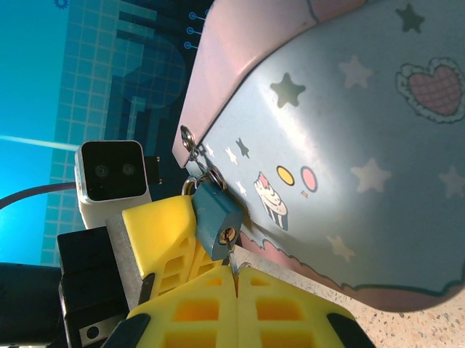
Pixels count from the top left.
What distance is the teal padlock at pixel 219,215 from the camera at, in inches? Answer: 4.4
